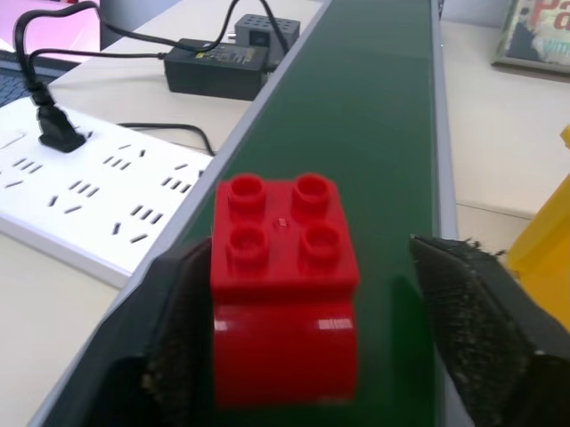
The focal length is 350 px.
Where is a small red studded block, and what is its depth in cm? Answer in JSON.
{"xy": [282, 276], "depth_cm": 7.7}
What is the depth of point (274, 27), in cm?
28.8
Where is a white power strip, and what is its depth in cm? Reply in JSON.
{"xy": [79, 191], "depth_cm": 18.6}
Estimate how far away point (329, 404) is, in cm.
8.0
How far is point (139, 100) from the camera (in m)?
0.31
